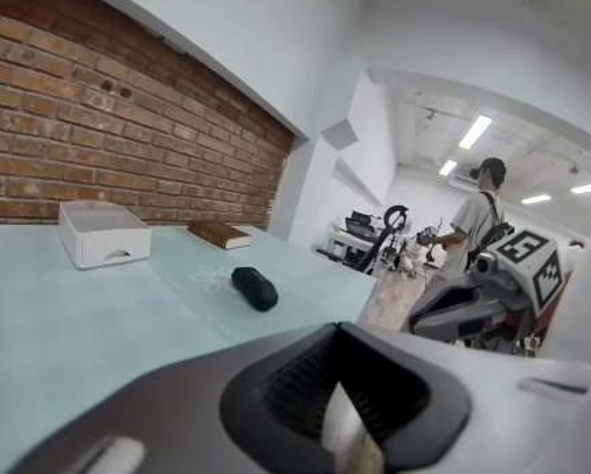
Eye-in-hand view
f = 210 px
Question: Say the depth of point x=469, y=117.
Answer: 231.9 cm

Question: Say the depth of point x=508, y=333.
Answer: 14.6 cm

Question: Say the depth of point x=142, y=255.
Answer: 50.3 cm

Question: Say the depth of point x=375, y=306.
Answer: 238.5 cm

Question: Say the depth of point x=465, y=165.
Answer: 394.6 cm

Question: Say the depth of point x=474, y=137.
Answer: 244.8 cm

